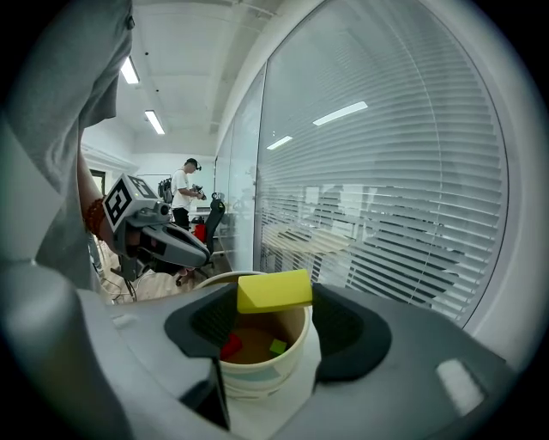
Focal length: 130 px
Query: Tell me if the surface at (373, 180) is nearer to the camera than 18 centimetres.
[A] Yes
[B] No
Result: [B] No
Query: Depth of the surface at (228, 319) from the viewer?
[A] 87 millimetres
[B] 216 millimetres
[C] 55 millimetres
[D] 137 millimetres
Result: [A] 87 millimetres
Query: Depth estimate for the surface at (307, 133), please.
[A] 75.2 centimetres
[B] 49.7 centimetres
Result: [B] 49.7 centimetres
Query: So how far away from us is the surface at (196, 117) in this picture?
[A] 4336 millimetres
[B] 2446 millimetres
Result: [B] 2446 millimetres
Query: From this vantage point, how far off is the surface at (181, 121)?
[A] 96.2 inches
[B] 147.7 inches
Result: [A] 96.2 inches
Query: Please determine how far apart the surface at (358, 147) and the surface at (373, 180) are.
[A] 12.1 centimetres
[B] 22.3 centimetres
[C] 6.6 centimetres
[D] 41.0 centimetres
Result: [A] 12.1 centimetres
